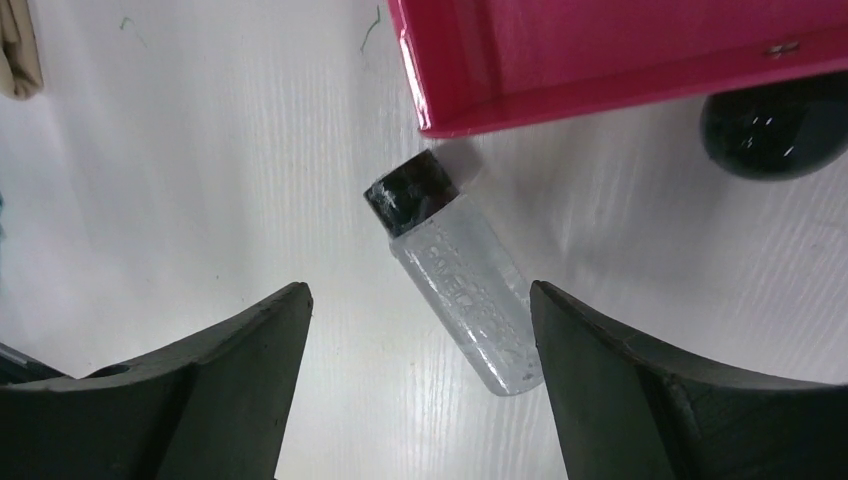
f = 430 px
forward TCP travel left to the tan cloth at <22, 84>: 139 mm
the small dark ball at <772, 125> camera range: 95 mm
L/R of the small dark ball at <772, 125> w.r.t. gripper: right
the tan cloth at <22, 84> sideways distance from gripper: 222 mm left
